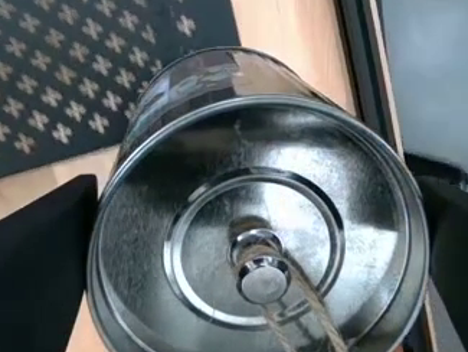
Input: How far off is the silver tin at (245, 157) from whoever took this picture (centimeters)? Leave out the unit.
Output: 9.5
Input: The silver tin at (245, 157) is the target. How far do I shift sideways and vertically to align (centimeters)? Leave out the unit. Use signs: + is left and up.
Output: +0.5, +1.6
